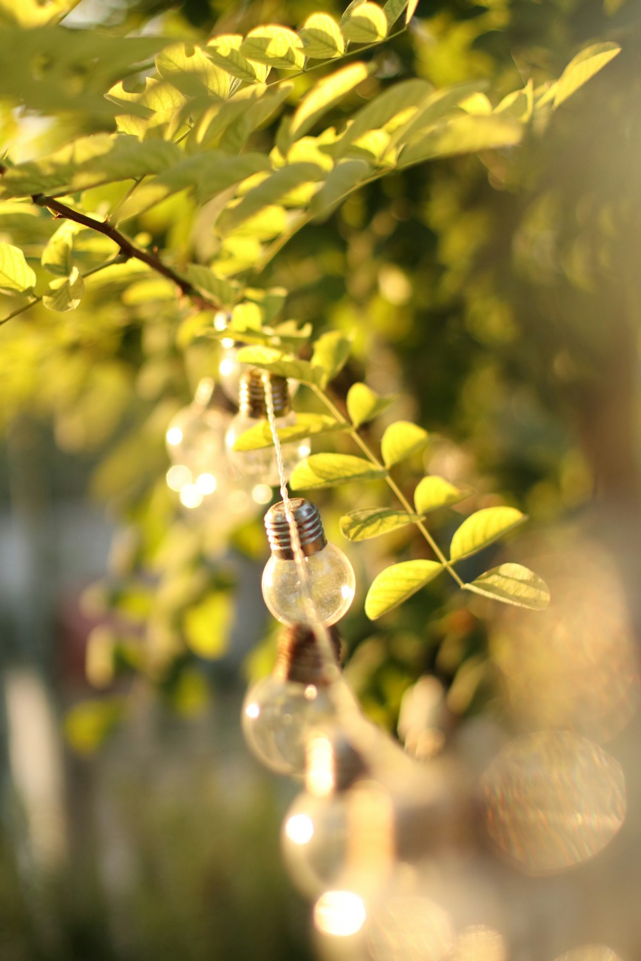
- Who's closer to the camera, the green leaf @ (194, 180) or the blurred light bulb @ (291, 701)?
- the green leaf
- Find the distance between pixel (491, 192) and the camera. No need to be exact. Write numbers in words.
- sixty-six centimetres
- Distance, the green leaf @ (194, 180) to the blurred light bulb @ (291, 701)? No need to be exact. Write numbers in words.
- twenty-five centimetres
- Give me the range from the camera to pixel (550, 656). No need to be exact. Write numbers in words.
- seventy-one centimetres
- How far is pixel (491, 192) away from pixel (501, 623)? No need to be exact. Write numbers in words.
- twenty-five centimetres
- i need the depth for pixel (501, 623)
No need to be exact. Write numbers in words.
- sixty-seven centimetres
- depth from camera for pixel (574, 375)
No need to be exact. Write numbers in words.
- seventy-one centimetres
